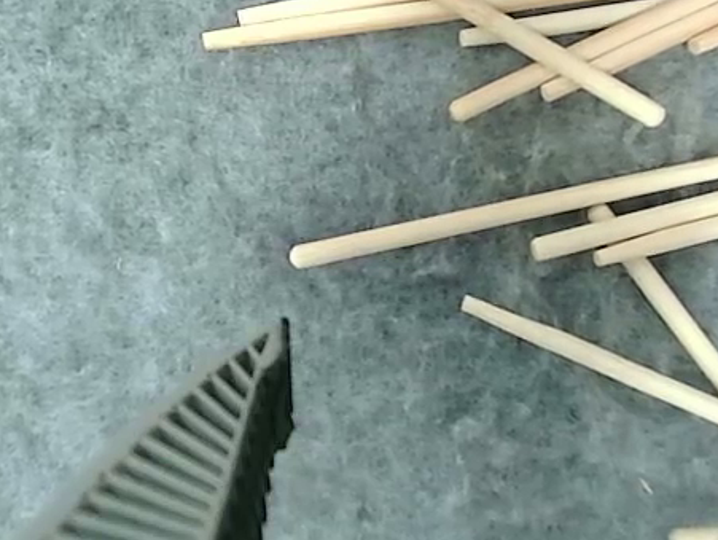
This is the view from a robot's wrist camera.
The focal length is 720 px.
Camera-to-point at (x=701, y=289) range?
17.1 centimetres

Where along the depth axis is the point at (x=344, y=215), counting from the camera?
17.0 centimetres

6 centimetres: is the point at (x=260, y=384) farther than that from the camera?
yes

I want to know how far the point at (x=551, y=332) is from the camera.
17.1 centimetres

